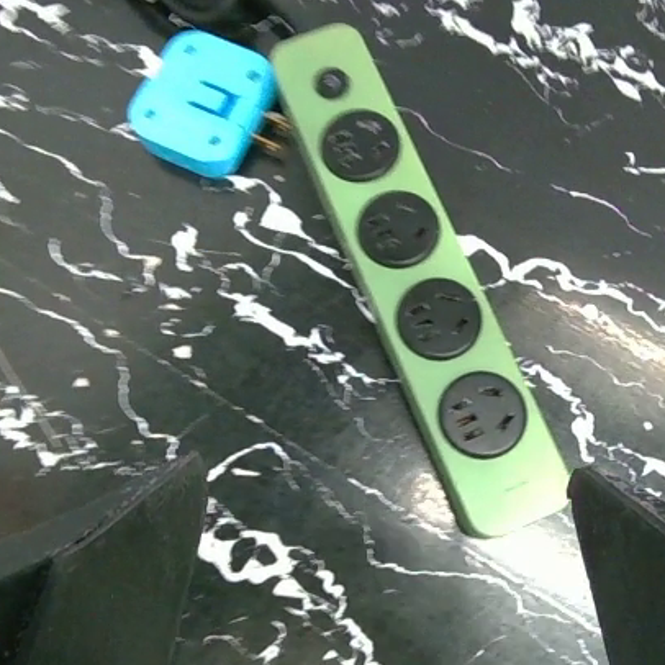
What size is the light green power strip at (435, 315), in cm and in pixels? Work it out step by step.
Real span ~ 24.6 cm
Edge pixels: (315, 31), (524, 523)
Span in pixels = sqrt((524 - 315)**2 + (523 - 31)**2) = 535 px
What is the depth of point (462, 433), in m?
0.260
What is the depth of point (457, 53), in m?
0.334
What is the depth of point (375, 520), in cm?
28.2
